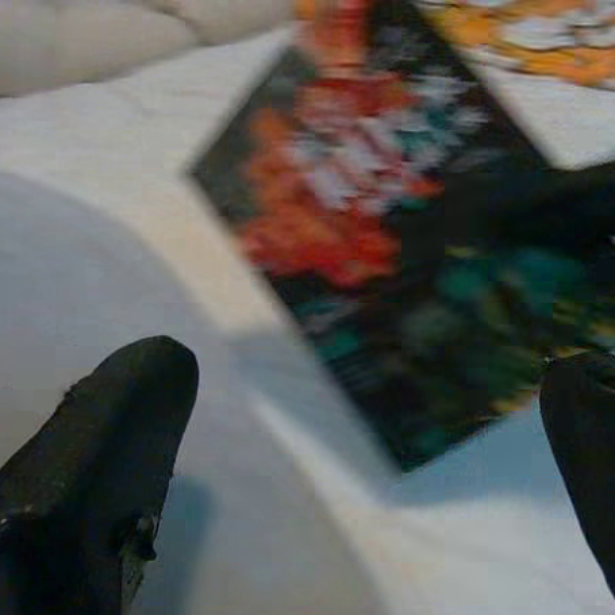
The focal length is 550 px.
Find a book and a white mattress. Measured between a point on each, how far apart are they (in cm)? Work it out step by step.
Book: pixel (325, 176), depth ≈ 28.0 cm
White mattress: pixel (481, 564), depth ≈ 26.7 cm
Gap in the image plane ≈ 20.6 cm
Depth gap = 28.0 - 26.7 = 1.3 cm
Straight-line distance = √(gap in the image plane² + depth gap²) = √(20.6² + 1.3²) = 20.6 cm
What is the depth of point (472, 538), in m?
0.28
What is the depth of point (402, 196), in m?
0.26
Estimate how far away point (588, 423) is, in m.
0.09
